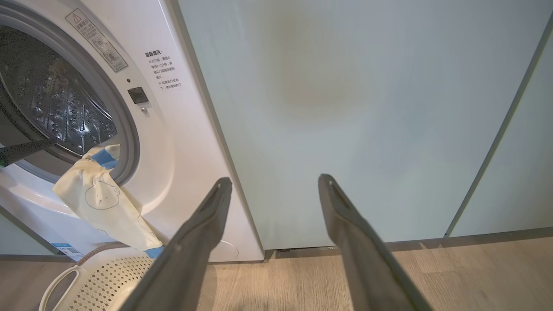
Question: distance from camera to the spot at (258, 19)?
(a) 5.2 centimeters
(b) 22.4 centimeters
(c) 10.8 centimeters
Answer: b

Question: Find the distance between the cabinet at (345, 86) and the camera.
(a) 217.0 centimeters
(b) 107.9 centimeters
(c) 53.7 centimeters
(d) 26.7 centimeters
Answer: d

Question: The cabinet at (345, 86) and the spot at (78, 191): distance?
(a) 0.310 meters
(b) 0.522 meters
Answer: b

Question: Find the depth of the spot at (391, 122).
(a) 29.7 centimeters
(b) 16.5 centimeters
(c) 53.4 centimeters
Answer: a

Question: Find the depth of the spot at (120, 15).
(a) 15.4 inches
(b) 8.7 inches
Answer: b

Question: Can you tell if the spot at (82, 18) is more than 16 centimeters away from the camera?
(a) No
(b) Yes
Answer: b

